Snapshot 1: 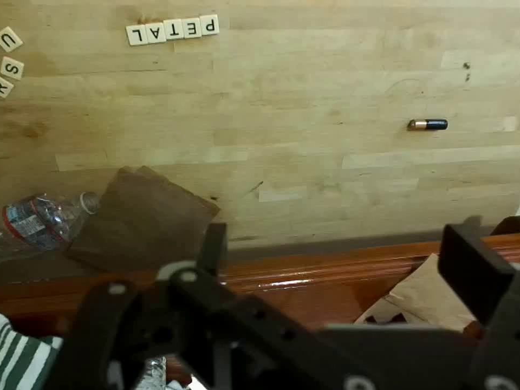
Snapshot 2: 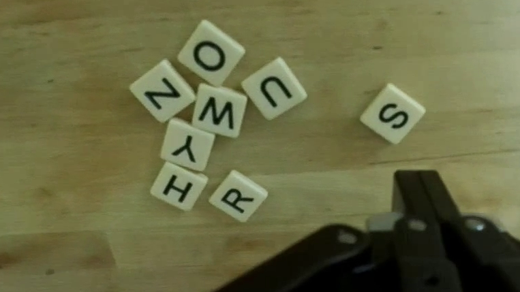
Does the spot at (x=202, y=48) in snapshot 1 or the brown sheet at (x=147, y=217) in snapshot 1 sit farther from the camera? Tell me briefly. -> the brown sheet at (x=147, y=217) in snapshot 1
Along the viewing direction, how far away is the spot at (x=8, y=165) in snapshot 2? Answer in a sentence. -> It's roughly 226 millimetres from the lens.
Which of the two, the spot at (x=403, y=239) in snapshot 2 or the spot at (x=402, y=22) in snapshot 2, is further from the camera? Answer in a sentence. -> The more distant is the spot at (x=402, y=22) in snapshot 2.
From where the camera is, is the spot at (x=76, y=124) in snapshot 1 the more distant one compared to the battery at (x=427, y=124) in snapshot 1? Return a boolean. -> False
